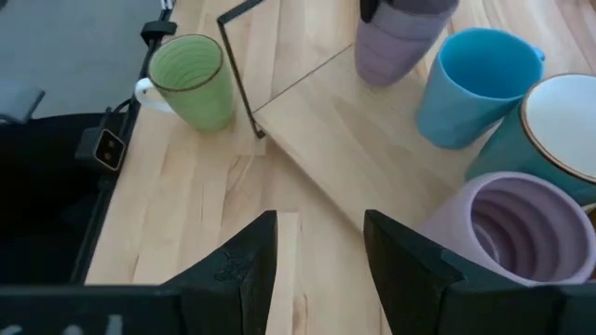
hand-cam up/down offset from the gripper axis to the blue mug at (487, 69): 0.044 meters up
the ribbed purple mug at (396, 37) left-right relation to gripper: Right
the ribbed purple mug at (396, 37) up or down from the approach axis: Up
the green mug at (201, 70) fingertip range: 0.340 meters
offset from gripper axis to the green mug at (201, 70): 0.132 meters left, 0.039 meters up
